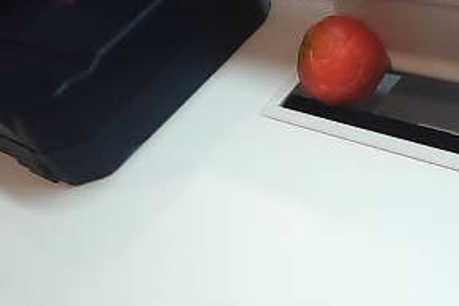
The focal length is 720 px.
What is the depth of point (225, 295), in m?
0.512
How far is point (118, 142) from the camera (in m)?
0.630
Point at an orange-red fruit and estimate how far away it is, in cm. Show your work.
Pixel: (343, 56)
Endpoints: (298, 59), (389, 59)
Size in the image = 389 − 298 = 91 px
Real size ≈ 7.3 cm
Distance from the camera = focal length × real size / size in the image = 720 × 7.3 / 91 = 57.8 cm
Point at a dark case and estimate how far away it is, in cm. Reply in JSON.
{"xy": [66, 31], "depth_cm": 65.2}
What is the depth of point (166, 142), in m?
0.658
